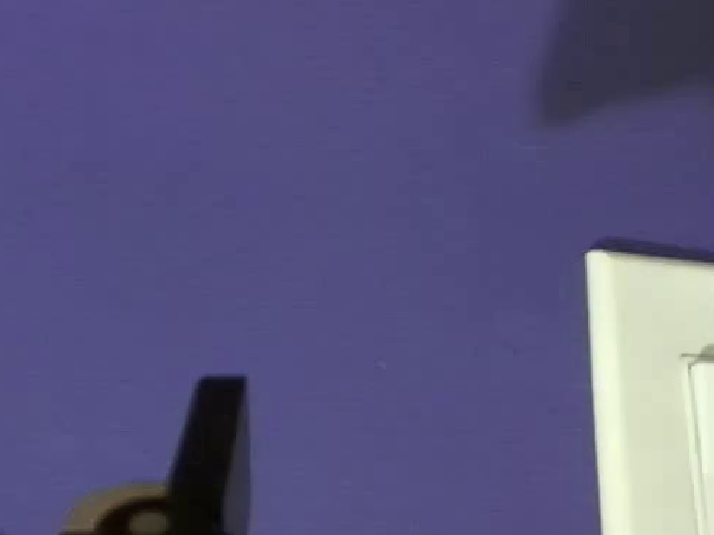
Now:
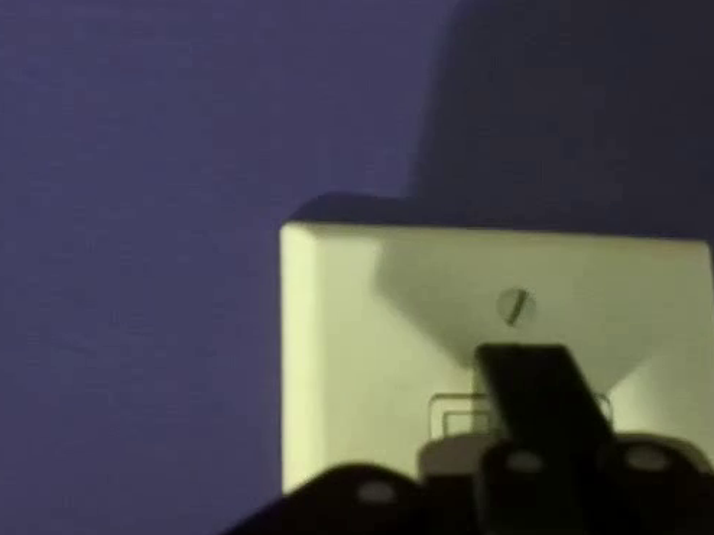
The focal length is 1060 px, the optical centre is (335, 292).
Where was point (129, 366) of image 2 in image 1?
[502, 323]
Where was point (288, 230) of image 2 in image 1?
[591, 254]
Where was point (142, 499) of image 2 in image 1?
[510, 399]
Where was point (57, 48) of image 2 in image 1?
[459, 145]
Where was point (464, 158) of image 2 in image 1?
[693, 221]
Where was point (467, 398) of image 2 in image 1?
[701, 358]
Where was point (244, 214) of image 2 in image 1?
[565, 244]
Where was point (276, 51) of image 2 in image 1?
[581, 154]
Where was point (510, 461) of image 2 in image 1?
on the gripper
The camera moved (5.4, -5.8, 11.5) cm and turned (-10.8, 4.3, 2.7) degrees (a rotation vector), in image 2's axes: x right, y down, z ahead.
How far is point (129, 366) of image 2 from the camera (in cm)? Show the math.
Same point in image 1: (502, 323)
Lens distortion: small
With the camera's turn undone = (502, 323) rotated by (10.8, -4.3, -2.7) degrees = (419, 116)
Shift in x = 419 - 129 = 290 px
Pixels from centre = 419 - 335 = 84 px
Depth = (focal length * move right - pixels from centre * move ahead) / shift = (1060 * 5.4 - 84 * 11.5) / 290 = (5724 - 966) / 290 = 4758 / 290 = 16.4 cm
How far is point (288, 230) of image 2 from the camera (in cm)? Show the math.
Same point in image 1: (591, 254)
Lens distortion: small
With the camera's turn undone = (591, 254) rotated by (10.8, -4.3, -2.7) degrees = (507, 42)
Shift in x = 507 - 288 = 219 px
Pixels from centre = 507 - 335 = 172 px
Depth = (focal length * move right - pixels from centre * move ahead) / shift = (1060 * 5.4 - 172 * 11.5) / 219 = (5724 - 1978) / 219 = 3746 / 219 = 17.1 cm
